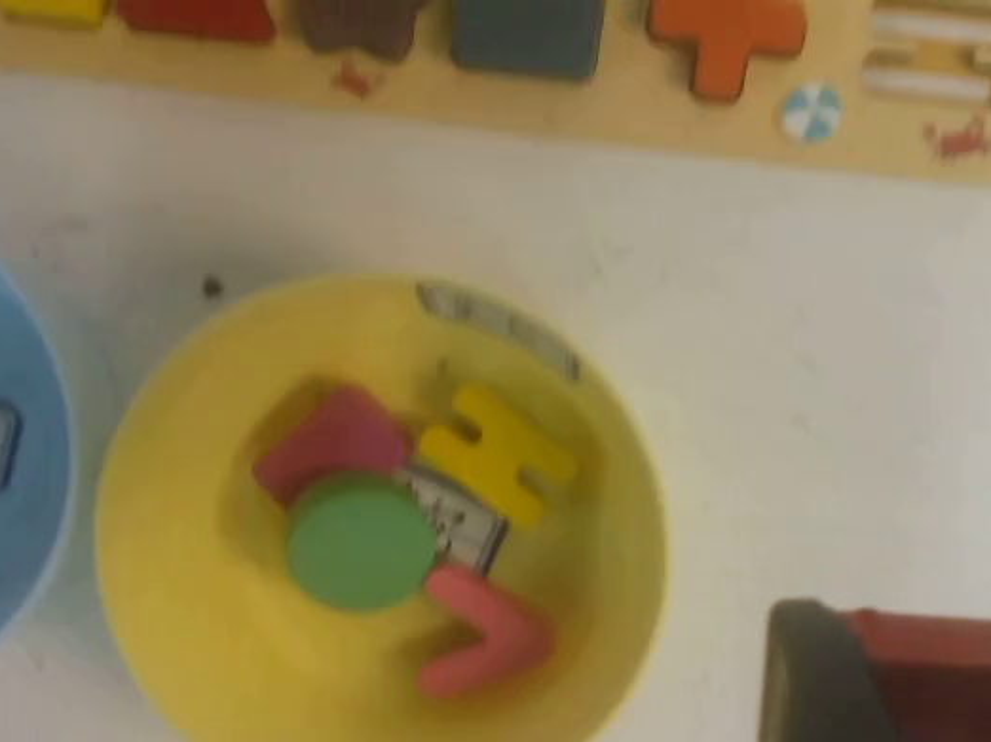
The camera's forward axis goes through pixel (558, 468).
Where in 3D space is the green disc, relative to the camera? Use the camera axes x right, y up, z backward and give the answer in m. (-0.045, -0.016, -0.259)
